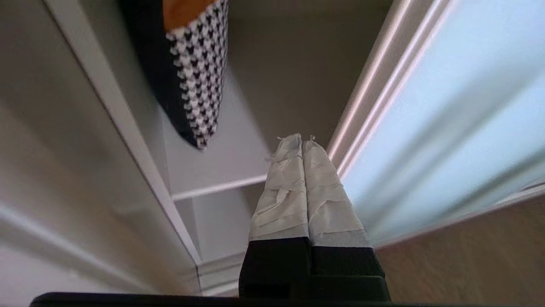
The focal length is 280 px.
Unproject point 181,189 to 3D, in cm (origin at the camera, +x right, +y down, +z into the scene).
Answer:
(-15.2, 5.3, 45.5)

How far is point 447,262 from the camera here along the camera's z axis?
0.995m

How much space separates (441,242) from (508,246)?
0.898ft

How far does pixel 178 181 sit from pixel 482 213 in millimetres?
1224

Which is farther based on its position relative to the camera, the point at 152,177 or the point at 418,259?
the point at 418,259

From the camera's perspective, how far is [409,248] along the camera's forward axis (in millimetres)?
1010

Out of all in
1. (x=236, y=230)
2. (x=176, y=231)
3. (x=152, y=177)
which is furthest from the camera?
(x=236, y=230)

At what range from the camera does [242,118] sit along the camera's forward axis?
0.545 metres

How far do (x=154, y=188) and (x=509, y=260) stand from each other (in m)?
1.262

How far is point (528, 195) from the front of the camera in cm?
116.8

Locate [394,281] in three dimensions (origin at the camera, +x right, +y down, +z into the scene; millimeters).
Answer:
(410, 425, 939)

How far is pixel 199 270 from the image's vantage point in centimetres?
84.3

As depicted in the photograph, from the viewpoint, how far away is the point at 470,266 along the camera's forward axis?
99.4cm

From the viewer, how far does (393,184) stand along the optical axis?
0.521 metres

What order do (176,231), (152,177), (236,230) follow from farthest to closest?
1. (236,230)
2. (176,231)
3. (152,177)

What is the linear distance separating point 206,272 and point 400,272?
656mm

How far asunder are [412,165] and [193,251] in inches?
23.10

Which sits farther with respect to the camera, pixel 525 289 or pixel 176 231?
pixel 525 289

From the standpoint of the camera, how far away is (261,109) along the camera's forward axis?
1.857 ft

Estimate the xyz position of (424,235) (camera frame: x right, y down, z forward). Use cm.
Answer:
(55.9, 29.0, 102.4)

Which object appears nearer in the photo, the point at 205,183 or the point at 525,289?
the point at 205,183

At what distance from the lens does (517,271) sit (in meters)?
1.005

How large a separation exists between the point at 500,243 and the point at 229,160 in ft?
3.795
